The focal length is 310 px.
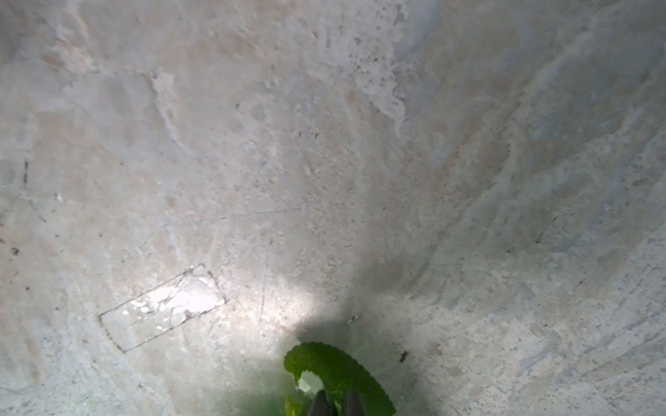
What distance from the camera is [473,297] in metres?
0.123

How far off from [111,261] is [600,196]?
0.189m

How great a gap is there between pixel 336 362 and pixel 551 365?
90 millimetres

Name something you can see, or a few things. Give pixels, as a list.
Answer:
- leaf [340, 369]

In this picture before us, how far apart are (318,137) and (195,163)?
1.83 inches

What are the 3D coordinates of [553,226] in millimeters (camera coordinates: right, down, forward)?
(83, 7, 117)

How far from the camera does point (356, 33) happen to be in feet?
0.353

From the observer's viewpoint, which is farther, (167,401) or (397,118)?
(167,401)

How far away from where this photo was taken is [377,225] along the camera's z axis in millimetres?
120

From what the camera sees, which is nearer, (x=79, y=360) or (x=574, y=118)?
(x=574, y=118)

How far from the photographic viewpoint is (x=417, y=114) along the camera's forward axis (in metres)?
0.112

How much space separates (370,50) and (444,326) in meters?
0.102

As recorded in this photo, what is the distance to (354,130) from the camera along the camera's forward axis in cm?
11.3

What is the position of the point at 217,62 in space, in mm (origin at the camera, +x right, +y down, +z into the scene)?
(-39, -46, 111)

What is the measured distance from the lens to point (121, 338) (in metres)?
0.133

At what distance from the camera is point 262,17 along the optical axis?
108 mm

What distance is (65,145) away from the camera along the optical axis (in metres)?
0.118

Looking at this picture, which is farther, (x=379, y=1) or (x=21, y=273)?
(x=21, y=273)
